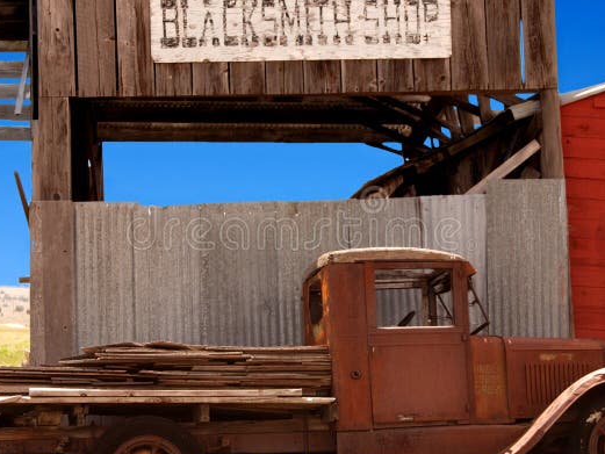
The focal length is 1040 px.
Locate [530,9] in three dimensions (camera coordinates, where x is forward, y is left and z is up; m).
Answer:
(12.56, -2.75, 2.62)

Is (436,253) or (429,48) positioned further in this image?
(429,48)

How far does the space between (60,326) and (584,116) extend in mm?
6604

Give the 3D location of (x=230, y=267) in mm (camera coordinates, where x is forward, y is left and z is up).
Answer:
(11825, 818, -462)

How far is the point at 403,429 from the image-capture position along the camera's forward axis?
9.46m

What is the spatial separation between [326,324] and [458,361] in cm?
125

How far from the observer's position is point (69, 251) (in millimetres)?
11689

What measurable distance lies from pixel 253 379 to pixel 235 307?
2.59m

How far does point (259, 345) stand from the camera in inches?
462

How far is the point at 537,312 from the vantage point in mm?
11957

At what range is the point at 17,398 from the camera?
8.68 metres

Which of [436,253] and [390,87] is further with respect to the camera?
[390,87]

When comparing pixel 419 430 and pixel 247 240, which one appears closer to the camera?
pixel 419 430

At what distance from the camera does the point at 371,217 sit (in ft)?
39.5

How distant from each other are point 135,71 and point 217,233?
2.17 m

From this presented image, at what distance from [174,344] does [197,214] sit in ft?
9.22

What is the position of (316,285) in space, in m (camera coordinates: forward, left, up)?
(10.44, -0.14, -0.58)

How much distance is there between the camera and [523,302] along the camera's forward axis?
39.2 feet

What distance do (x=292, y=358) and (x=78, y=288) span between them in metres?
3.39

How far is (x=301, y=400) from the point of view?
9093 mm

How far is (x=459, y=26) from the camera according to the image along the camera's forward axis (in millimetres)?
12448
